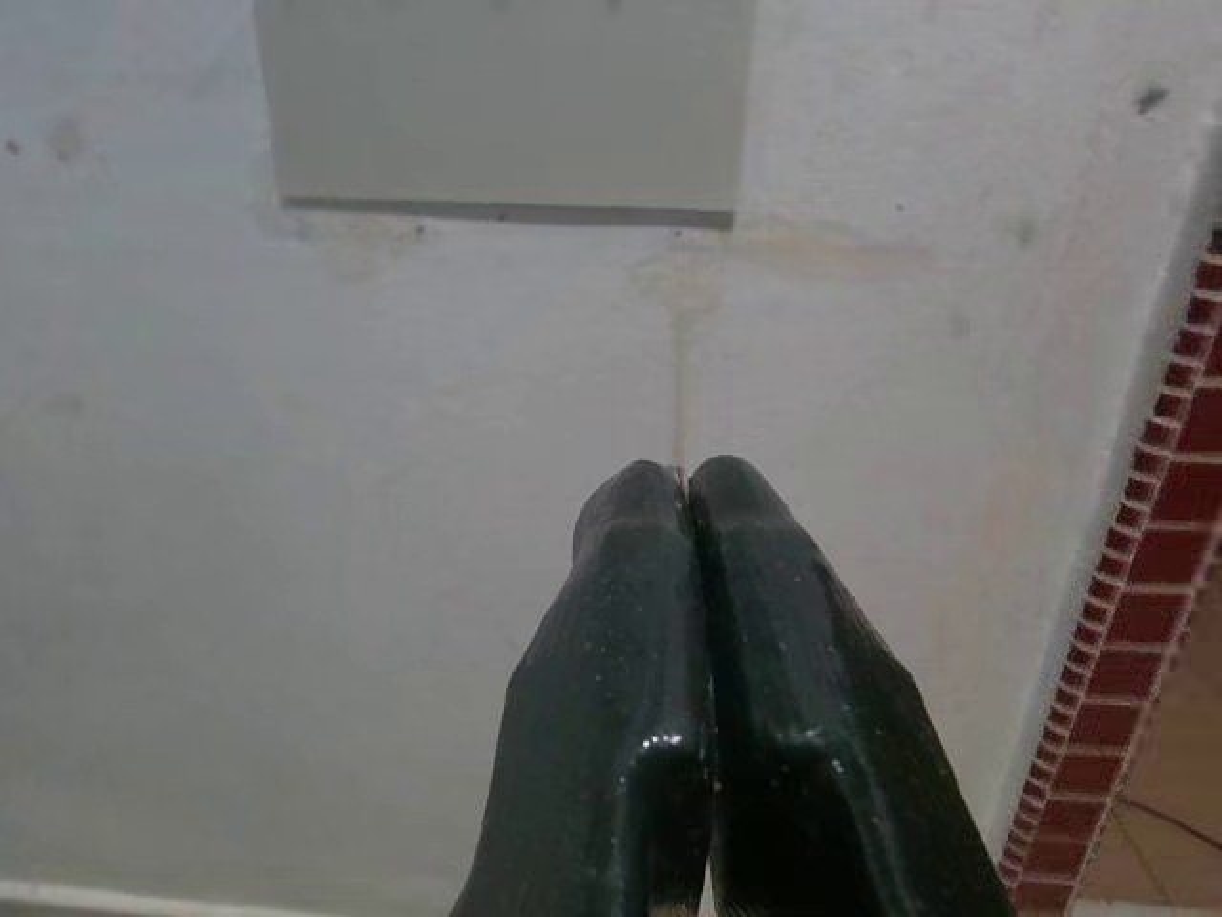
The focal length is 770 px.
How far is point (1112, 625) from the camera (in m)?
0.50
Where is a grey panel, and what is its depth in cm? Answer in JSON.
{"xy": [506, 98], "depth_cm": 43.8}
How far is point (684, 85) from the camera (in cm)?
42.3
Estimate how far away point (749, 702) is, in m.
0.06
